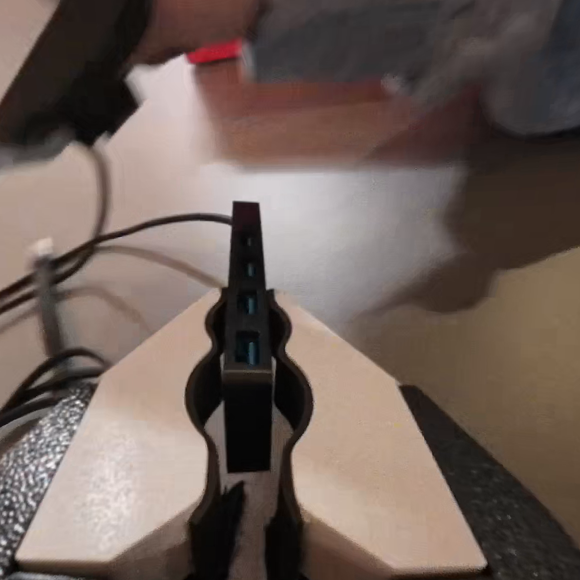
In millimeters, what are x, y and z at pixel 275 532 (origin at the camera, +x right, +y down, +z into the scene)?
(-6, 87, 159)

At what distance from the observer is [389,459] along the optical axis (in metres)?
0.08

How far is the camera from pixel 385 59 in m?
0.20

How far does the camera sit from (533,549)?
0.07 m

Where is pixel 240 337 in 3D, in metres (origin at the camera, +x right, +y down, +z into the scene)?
(-0.013, 0.012, 0.110)

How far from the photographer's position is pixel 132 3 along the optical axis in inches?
4.76

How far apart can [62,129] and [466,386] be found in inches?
6.27

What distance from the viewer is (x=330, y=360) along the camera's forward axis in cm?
10.2

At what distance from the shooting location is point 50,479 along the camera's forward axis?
0.07 meters

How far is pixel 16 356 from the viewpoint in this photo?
0.834 ft

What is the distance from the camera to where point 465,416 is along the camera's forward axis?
0.17m

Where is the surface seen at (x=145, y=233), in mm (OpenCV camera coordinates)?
(-91, -32, 290)

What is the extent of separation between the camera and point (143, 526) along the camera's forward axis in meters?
0.06
